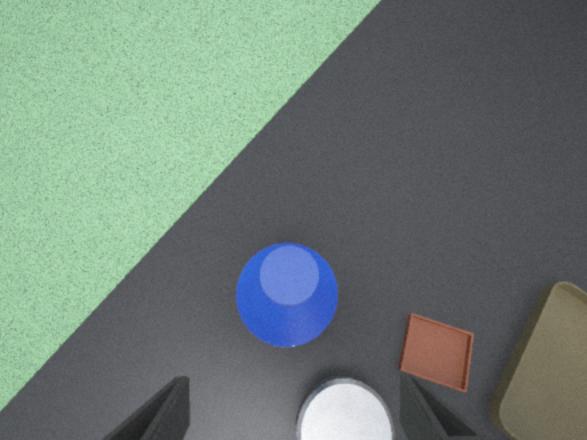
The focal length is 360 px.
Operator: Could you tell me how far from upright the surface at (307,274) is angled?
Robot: ~90°
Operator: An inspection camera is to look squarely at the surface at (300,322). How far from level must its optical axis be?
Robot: ~27°
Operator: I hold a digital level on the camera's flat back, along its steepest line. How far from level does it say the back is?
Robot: ~19°
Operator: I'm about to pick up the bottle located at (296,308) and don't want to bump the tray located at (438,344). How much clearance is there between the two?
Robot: ~90 mm
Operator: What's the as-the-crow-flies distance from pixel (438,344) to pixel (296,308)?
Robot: ~235 mm
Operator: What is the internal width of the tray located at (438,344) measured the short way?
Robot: ~52 mm
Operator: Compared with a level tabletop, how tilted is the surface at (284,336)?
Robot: ~63°
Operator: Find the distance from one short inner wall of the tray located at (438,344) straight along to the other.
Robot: ~61 mm
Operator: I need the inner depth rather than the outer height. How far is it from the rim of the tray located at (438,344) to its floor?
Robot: ~8 mm
